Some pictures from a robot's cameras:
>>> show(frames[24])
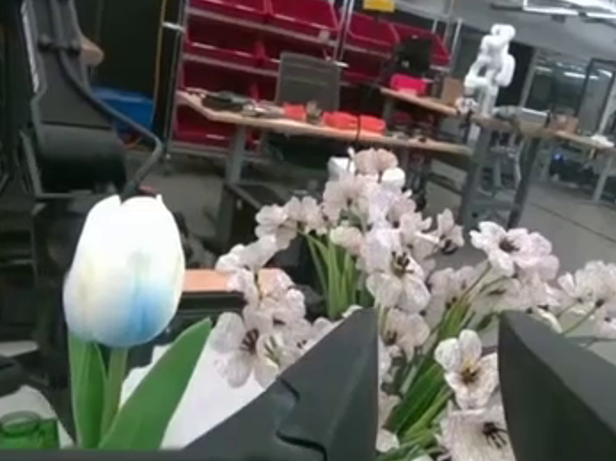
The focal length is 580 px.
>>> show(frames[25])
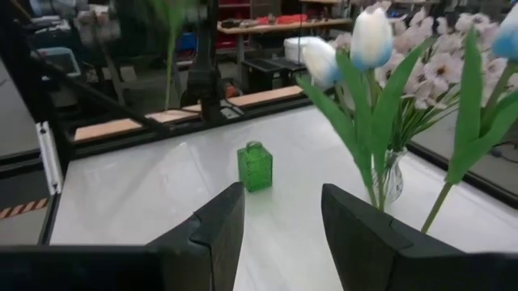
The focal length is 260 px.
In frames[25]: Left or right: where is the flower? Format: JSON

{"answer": "right"}

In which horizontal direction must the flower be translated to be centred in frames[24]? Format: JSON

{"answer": "right"}

